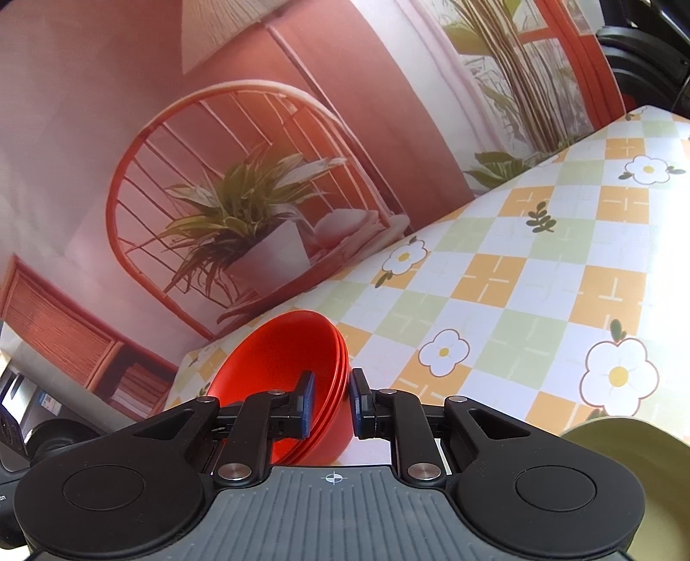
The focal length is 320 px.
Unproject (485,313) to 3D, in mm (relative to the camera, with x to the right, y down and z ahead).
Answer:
(126, 10, 239)

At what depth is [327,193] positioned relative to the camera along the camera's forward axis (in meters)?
0.46

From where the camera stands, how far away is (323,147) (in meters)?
0.41

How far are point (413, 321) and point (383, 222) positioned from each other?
0.823 feet

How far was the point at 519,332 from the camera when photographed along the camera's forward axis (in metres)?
0.21

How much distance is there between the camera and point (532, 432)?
63 mm

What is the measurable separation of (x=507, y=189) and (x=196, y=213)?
1.381 feet

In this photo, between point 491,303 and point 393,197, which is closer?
point 491,303

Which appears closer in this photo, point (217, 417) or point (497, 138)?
point (217, 417)

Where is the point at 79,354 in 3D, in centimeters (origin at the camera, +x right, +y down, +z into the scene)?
(-53.6, 11.6, 53.2)

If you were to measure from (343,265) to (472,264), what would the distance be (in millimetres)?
263

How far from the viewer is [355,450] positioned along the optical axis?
23.1cm

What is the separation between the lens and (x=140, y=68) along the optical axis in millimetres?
281

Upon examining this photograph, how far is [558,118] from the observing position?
368 millimetres

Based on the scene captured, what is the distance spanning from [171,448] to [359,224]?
1.532ft

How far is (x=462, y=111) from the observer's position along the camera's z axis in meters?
0.38

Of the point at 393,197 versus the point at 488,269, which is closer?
the point at 488,269
